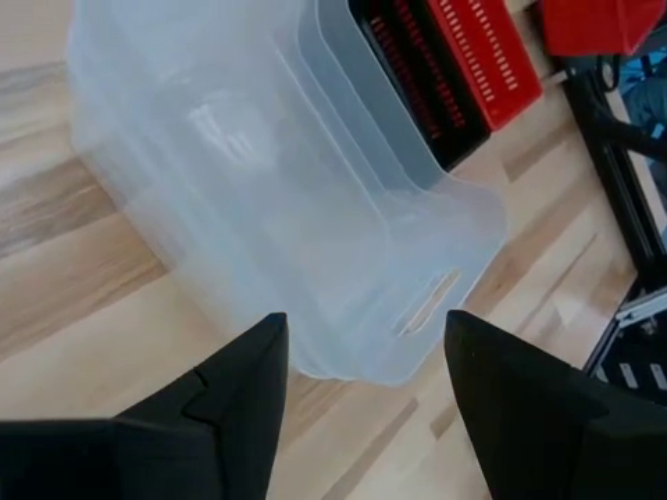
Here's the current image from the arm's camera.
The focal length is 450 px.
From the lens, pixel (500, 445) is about 8.0 centimetres away.
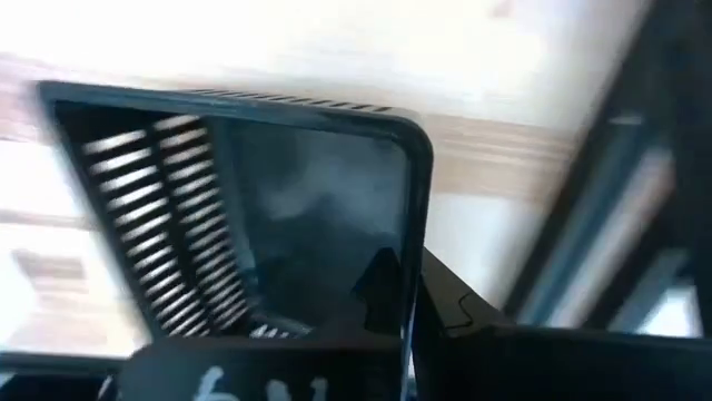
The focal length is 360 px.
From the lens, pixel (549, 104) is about 16.3 centimetres away.
